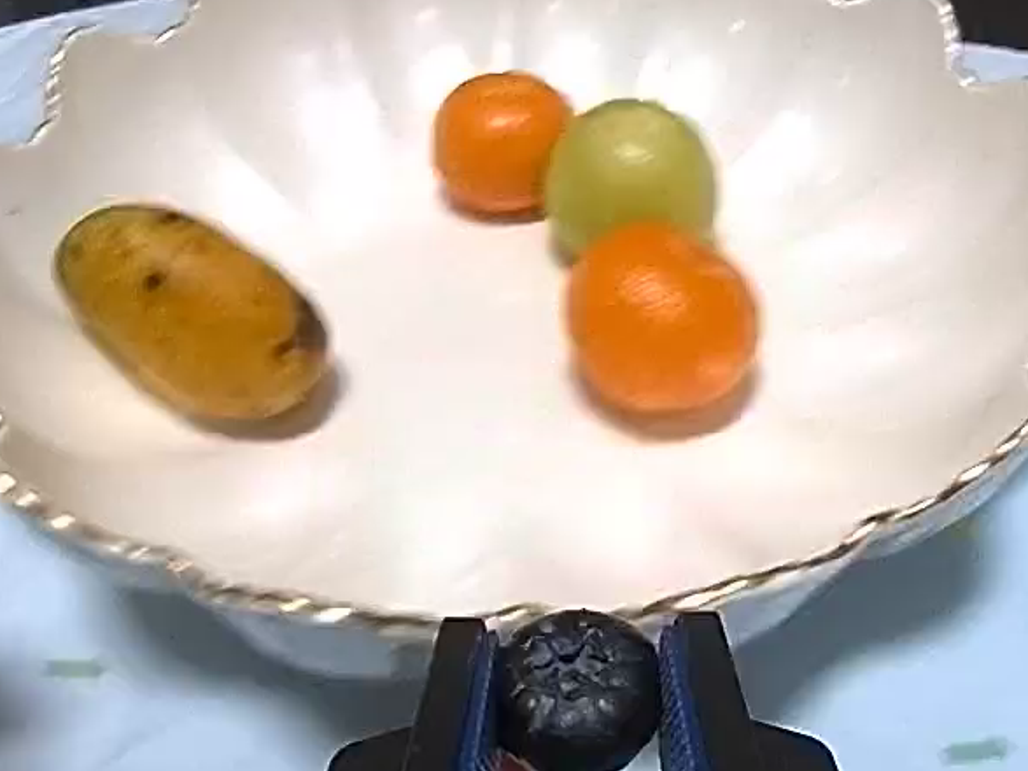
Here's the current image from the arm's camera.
To keep a napkin apart from the white scalloped bowl @ [904, 244], which side of the photo, left or right, should it be placed on?
left

If a scanner read this picture from top to bottom, which of the orange @ [661, 316] or the dark blueberry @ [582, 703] would get scanned first?
the orange

Which fits the blank to make this true, closer to or farther from: 'the dark blueberry is ___ the camera than the orange @ [661, 316]'?
closer to

For a time-of-flight sensor at the lens, would the dark blueberry or the orange @ [661, 316] return its echo later? Answer the orange @ [661, 316] or the dark blueberry.
the orange

